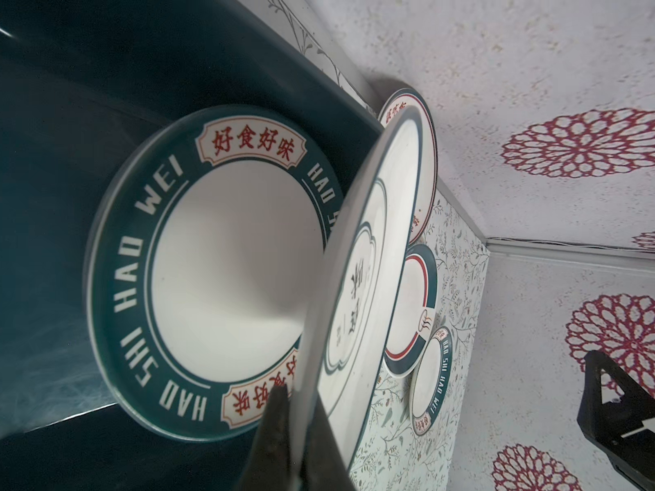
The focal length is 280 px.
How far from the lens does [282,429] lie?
6.8cm

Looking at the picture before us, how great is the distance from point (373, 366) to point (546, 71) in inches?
12.41

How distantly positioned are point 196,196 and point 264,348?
0.326 feet

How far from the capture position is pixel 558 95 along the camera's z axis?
1.064 feet

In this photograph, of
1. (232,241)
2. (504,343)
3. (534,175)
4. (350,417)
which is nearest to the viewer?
(232,241)

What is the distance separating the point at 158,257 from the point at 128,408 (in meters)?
0.06

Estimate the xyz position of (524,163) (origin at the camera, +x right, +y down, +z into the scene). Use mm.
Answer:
(298, -119, 463)

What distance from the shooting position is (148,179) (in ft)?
0.34

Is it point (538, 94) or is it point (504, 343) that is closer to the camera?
point (538, 94)

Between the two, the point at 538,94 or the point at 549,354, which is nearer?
the point at 538,94

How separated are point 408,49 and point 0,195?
1.112 ft

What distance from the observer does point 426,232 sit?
0.47m

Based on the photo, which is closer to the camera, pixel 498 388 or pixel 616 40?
pixel 616 40

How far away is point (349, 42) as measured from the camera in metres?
0.29

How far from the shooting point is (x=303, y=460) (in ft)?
0.21

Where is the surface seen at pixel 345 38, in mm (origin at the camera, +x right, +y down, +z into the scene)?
(16, -200, 285)

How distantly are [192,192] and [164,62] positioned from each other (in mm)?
63

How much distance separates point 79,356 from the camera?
0.13 metres

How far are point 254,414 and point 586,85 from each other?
41.2 centimetres

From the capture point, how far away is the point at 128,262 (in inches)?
4.03

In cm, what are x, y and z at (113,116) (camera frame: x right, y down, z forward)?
(-11.0, -6.2, 12.7)

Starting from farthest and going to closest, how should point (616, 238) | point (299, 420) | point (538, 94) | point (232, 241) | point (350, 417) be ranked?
point (616, 238) > point (538, 94) > point (350, 417) > point (232, 241) > point (299, 420)

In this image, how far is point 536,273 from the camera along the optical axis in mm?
809
